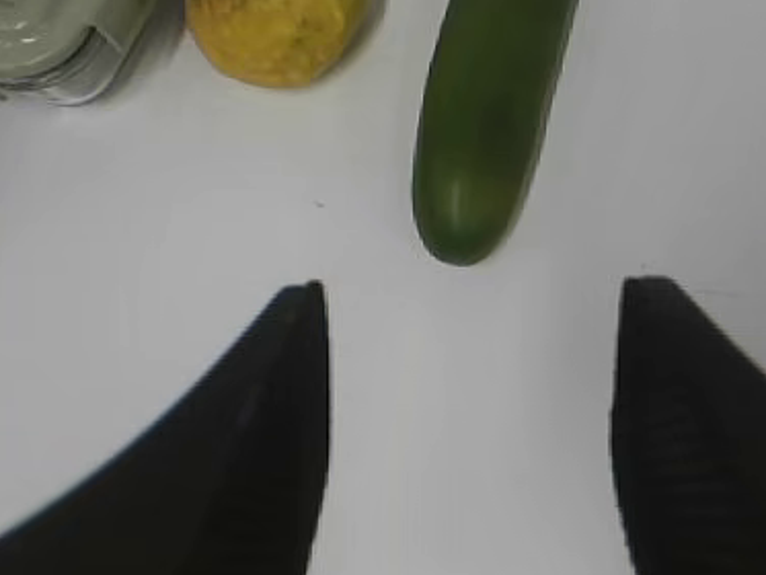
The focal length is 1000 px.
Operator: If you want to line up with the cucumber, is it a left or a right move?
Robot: Right
